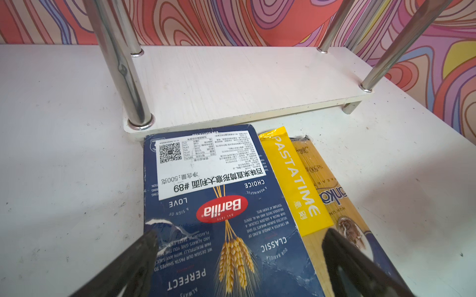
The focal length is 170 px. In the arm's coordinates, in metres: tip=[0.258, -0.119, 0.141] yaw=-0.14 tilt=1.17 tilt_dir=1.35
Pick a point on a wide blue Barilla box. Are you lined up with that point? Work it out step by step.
Wide blue Barilla box: at (232, 218)
Where the gripper would land if lowered vertically: (224, 257)
Offset right in the picture ~ 0.005 m
Offset up in the picture ~ 0.029 m
Picture right, in the arm's axes = (cos(yaw), sin(yaw)) = (cos(-0.14), sin(-0.14)) = (0.990, -0.140)
Picture up, in the arm's axes = (-sin(yaw), cos(yaw)) = (0.140, 0.990)
Move = offset right * picture right + offset up * picture up = 0.005 * (0.990, -0.140) + 0.029 * (0.140, 0.990) = (0.009, 0.028) m
New position = tip + move = (0.258, -0.119) + (0.009, 0.028) = (0.267, -0.091) m
Length of the move = sqrt(0.009**2 + 0.028**2) = 0.029 m
Lined up (within 0.02 m)? 0.029 >= 0.02, so no
